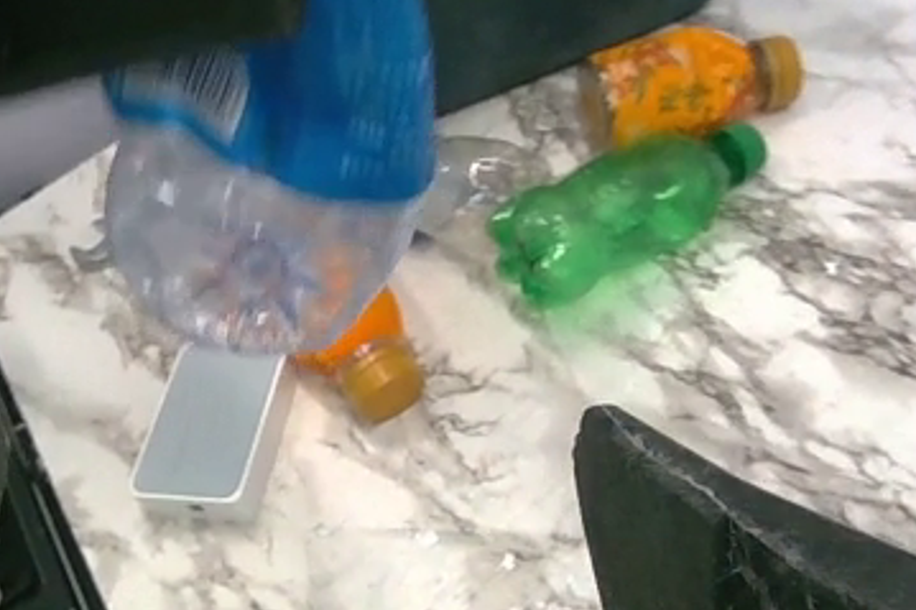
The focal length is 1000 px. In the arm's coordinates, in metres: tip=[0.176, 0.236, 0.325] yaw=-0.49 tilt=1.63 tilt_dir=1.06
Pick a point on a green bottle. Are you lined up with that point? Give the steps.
Green bottle: pixel (649, 197)
Spot straight below the gripper: below the picture
Gap right in the picture: about 0.099 m
Gap up in the picture: about 0.301 m
Picture right, in the arm's axes = (cos(yaw), sin(yaw)) = (cos(-0.49), sin(-0.49)) = (0.882, -0.471)
Picture up, in the arm's axes = (-sin(yaw), cos(yaw)) = (0.471, 0.882)
Move = gap right * picture right + gap up * picture up = 0.099 * (0.882, -0.471) + 0.301 * (0.471, 0.882) = (0.229, 0.219) m
Goal = tip + move = (0.176, 0.236) + (0.229, 0.219) = (0.405, 0.455) m
Distance to move = sqrt(0.229^2 + 0.219^2) = 0.317 m
Lined up (within 0.02 m)? 0.317 >= 0.02, so no
